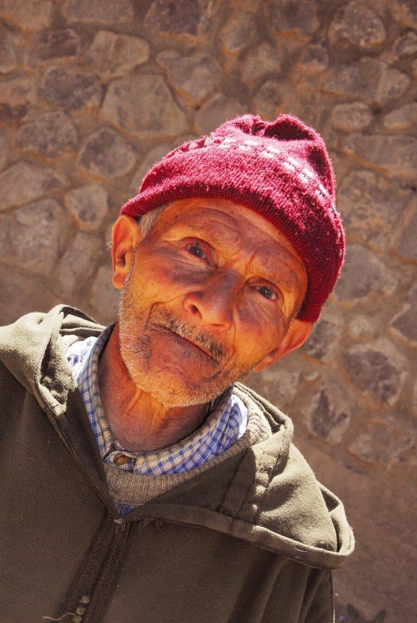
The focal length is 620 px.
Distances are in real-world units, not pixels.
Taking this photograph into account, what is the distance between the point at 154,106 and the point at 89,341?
1.93m

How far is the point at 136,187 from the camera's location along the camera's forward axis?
3.35 metres

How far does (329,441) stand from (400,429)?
35 centimetres

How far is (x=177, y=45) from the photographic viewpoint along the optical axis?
3.33m

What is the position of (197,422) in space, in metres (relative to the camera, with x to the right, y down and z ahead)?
(-0.03, 0.31, 1.74)

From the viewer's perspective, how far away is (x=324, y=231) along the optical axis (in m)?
1.56

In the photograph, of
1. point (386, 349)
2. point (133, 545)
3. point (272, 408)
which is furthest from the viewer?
point (386, 349)

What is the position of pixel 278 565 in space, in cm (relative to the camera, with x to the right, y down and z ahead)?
(18, 64, 158)

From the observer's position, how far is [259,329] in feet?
5.20

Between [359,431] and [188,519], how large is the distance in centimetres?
183

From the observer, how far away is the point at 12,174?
132 inches

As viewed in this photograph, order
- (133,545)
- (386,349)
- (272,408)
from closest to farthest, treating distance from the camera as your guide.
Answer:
(133,545) → (272,408) → (386,349)

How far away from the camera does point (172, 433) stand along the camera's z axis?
1680mm

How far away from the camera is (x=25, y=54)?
335 cm

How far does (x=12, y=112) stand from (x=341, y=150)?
1760 millimetres

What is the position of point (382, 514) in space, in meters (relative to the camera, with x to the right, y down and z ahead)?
(0.84, 0.98, 3.00)

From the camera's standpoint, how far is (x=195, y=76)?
332 cm

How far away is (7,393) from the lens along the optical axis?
1.56 meters

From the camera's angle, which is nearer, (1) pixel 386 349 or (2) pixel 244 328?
(2) pixel 244 328

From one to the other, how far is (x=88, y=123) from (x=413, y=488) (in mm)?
2488

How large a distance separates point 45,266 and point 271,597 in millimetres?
2237

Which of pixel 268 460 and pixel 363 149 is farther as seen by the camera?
pixel 363 149

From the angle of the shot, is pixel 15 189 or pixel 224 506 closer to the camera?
pixel 224 506
